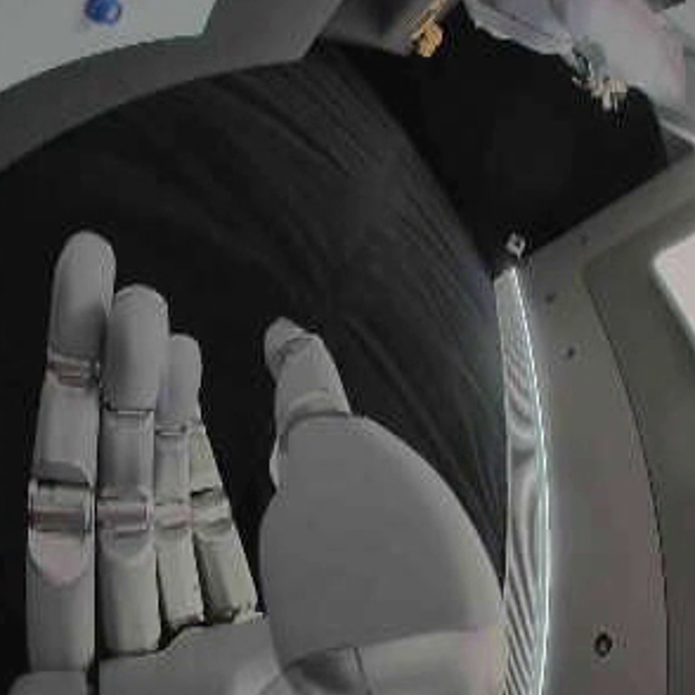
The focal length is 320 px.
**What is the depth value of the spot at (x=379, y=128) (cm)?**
roughly 178.5 centimeters

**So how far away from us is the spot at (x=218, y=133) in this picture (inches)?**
roughly 33.4 inches

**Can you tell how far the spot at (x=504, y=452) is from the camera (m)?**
roughly 1.686 meters

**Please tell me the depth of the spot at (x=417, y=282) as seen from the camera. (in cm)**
roughly 142.3 centimeters

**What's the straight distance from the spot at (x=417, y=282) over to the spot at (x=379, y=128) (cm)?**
roughly 87.4 centimeters

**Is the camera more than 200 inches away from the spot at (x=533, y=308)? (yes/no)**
no

